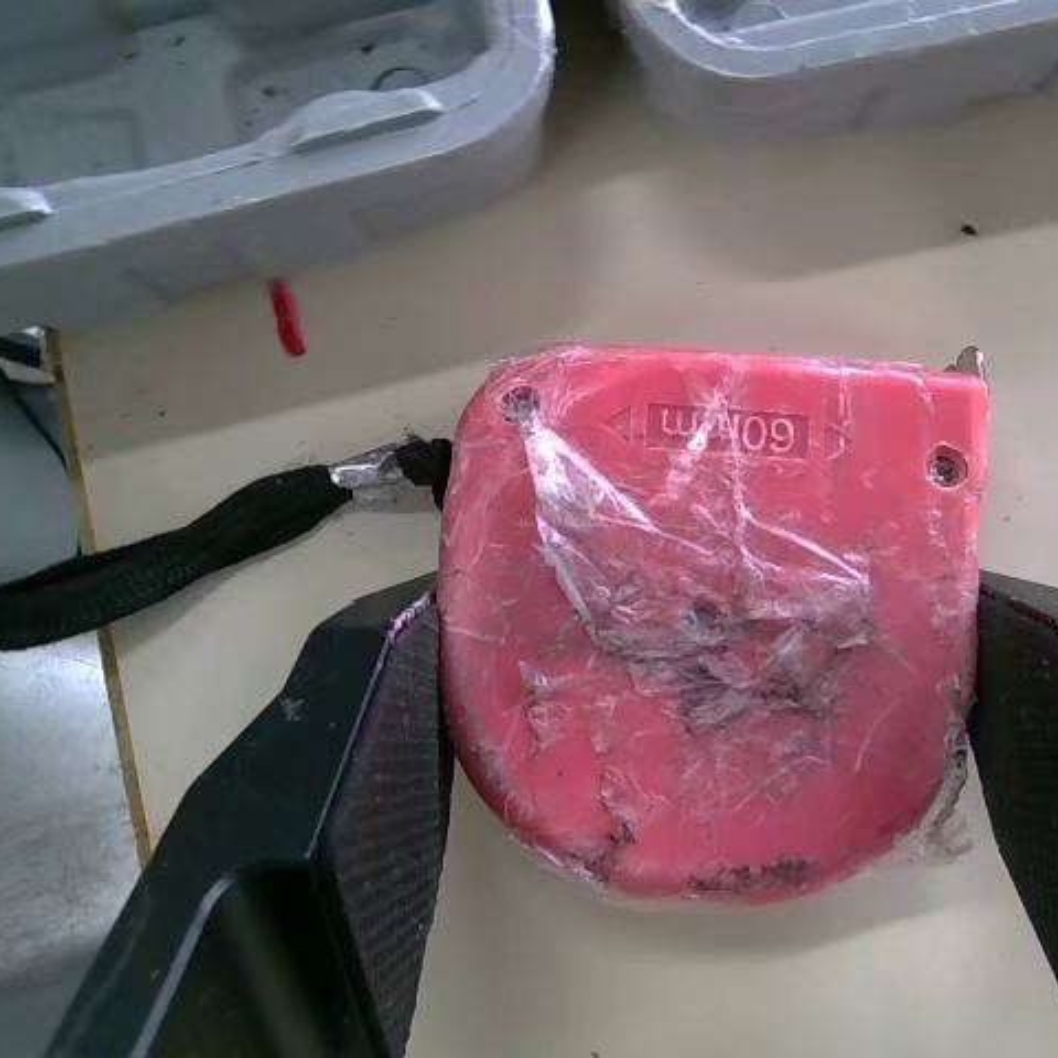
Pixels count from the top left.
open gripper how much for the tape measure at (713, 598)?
About 56 mm, judging by the image.
